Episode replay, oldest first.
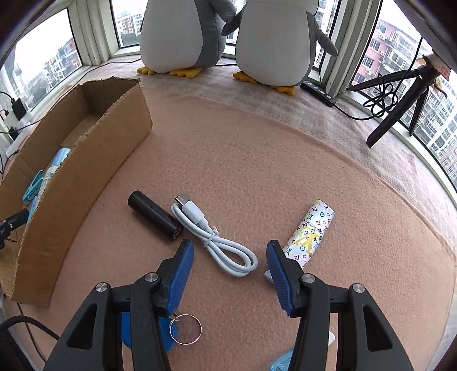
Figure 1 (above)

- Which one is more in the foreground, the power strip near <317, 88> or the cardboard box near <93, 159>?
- the cardboard box
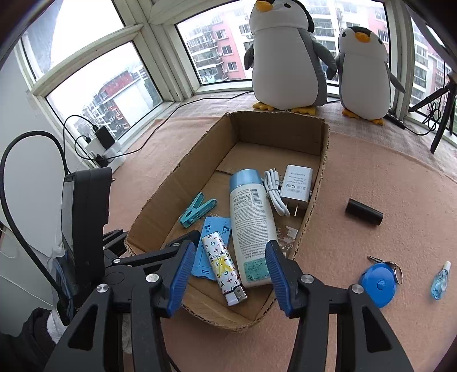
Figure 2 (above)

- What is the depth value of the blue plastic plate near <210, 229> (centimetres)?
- 21.3 centimeters
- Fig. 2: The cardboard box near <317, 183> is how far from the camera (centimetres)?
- 15.2 centimeters
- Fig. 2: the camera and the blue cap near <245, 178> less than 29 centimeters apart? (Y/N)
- Y
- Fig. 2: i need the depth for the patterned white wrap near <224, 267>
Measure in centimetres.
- 17.1 centimeters
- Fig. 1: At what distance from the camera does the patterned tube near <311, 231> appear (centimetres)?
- 12.8 centimeters
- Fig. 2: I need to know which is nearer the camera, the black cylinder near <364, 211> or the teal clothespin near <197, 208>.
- the black cylinder
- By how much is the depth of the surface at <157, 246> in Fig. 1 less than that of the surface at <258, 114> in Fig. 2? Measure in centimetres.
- 12.2 centimeters
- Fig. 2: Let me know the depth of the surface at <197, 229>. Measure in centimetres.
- 22.5 centimeters
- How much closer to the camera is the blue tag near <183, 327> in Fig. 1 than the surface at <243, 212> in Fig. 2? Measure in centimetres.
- 8.6 centimeters
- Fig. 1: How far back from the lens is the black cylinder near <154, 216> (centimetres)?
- 12.5 centimeters
